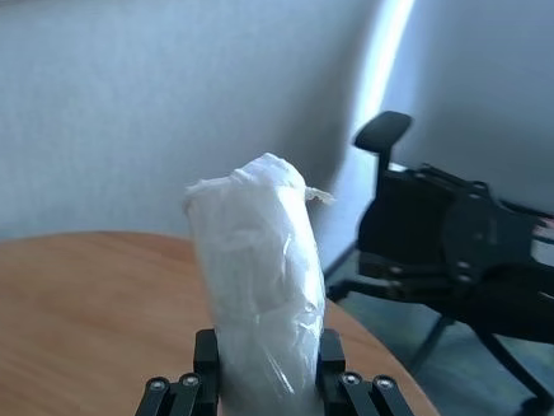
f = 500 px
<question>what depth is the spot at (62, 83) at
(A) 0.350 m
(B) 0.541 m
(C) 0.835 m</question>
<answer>(B) 0.541 m</answer>
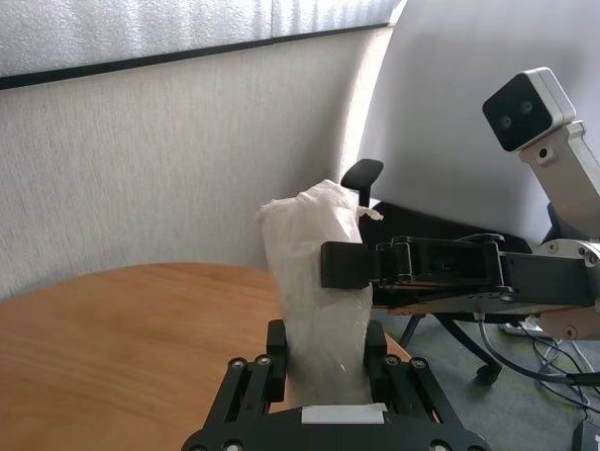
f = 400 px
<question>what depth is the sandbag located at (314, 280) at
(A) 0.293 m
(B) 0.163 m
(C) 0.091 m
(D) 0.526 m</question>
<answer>(B) 0.163 m</answer>
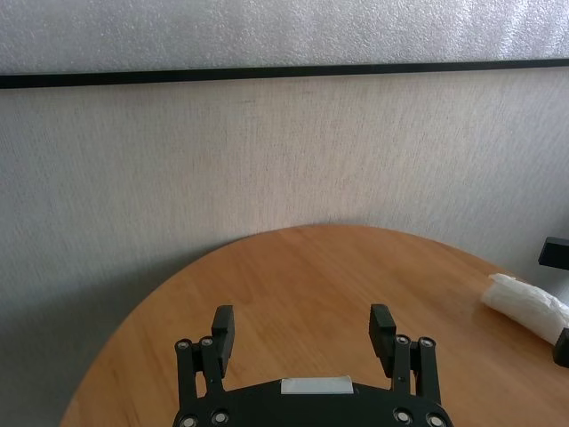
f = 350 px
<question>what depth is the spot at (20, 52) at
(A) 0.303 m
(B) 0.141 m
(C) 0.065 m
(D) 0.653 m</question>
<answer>(A) 0.303 m</answer>
